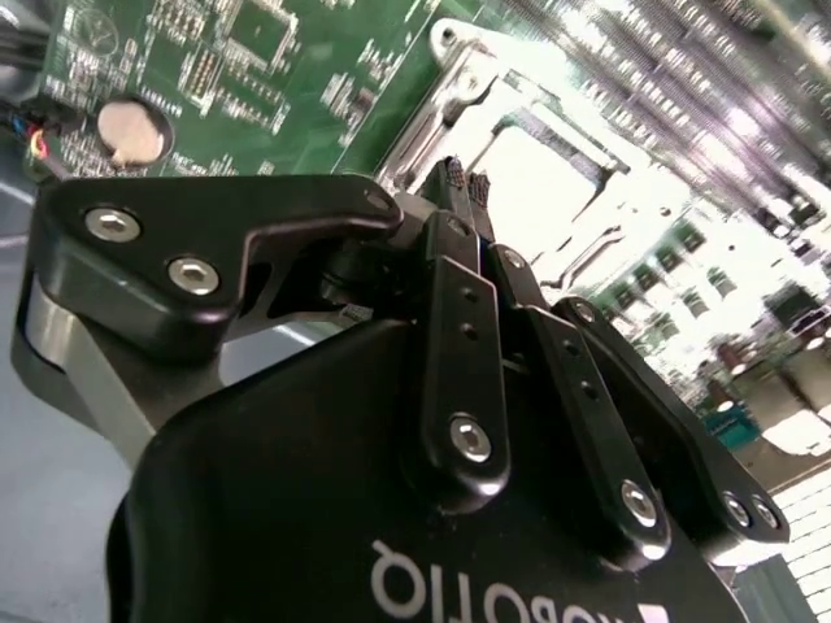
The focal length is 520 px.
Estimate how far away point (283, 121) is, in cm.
16.3
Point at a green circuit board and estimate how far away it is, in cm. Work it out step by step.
Position in the image: (269, 87)
Edges: (43, 88), (427, 88)
Span in pixels = 427 - 43 = 384 px
Real span ≈ 12.0 cm
Distance from the camera = focal length × real span / span in pixels = 520 × 12.0 / 384 = 16.2 cm
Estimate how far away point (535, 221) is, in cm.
17.4
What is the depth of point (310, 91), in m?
0.157
